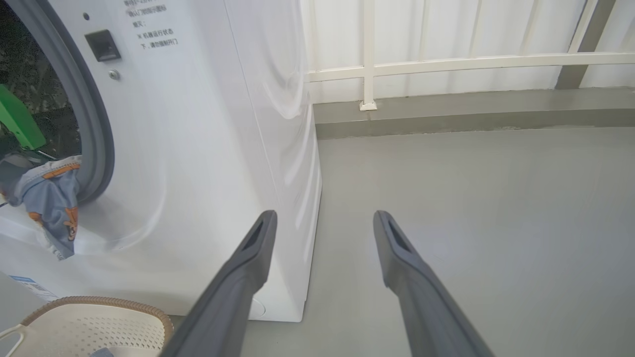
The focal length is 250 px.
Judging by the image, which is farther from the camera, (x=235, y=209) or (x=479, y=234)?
(x=479, y=234)

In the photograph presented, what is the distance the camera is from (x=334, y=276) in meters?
0.49

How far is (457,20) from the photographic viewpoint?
0.81 meters

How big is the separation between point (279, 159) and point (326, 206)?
372 millimetres

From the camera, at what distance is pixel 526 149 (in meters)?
0.76

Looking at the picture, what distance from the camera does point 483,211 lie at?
576 mm

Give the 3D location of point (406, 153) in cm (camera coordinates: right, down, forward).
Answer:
(29.8, -8.3, 81.5)

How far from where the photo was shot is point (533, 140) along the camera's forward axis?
0.79 m

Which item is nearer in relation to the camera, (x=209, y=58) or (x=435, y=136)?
(x=209, y=58)

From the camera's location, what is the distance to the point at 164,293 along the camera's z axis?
1.223ft

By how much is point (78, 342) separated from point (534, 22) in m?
1.45

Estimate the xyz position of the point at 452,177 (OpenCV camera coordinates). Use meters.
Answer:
(0.384, -0.003, 0.692)

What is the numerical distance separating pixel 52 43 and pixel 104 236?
0.829ft

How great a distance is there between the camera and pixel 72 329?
0.38 meters

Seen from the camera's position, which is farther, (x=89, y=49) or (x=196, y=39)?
(x=89, y=49)

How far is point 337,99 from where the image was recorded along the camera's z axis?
1.03 meters

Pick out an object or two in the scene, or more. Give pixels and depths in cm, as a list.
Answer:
- white washing machine [198,123]: 19.1 cm
- white railing [446,64]: 85.1 cm
- grey gasket [94,123]: 22.0 cm
- grey floor [471,223]: 55.2 cm

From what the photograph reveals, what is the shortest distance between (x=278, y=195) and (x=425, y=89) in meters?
0.96
